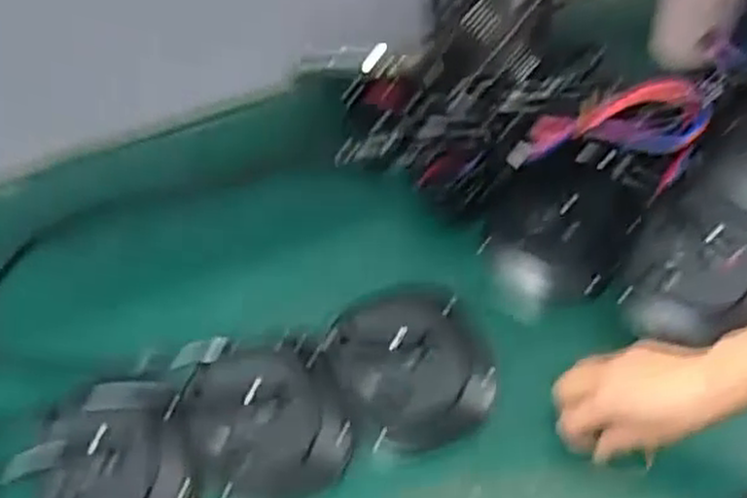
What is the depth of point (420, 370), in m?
0.609
